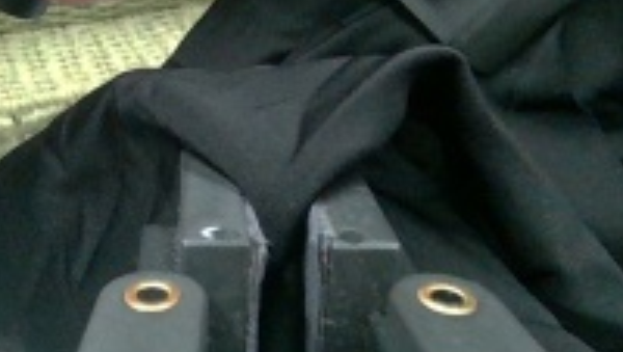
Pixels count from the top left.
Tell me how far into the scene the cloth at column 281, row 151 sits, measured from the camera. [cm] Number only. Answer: 8.4
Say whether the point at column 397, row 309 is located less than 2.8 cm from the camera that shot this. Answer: no
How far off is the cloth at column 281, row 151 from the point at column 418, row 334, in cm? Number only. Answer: 2.9
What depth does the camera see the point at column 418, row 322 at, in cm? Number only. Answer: 6.7
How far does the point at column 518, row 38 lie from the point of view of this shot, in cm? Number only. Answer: 13.6
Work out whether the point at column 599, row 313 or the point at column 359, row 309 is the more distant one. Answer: point at column 599, row 313
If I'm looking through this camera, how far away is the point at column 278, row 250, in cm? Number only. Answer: 8.0
